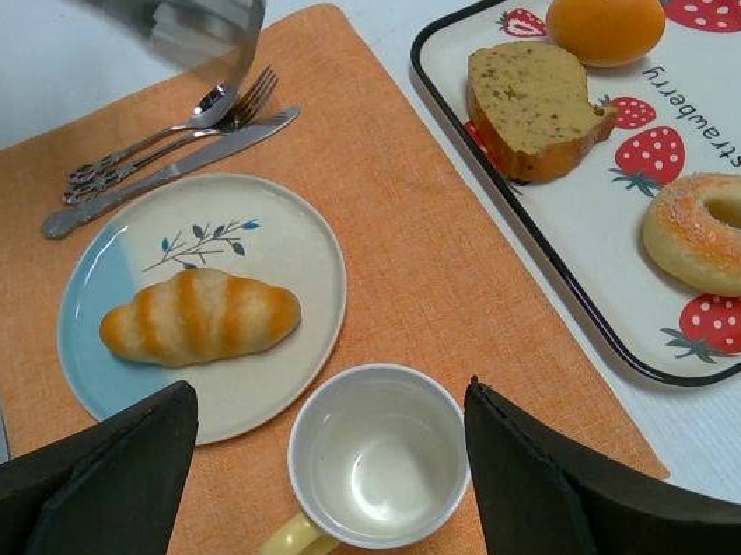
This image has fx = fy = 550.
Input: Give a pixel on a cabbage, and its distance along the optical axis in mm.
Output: I don't see a cabbage.
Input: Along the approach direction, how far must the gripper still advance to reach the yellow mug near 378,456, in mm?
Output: 67 millimeters.
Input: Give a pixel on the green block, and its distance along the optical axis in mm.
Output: I can't tell, because I don't see any green block.
